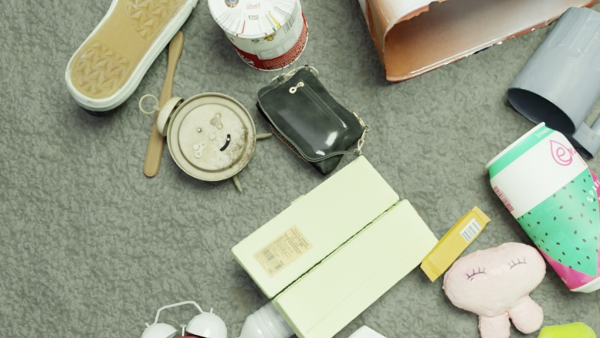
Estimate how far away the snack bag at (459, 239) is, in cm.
75.2
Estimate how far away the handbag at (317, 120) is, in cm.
76.5
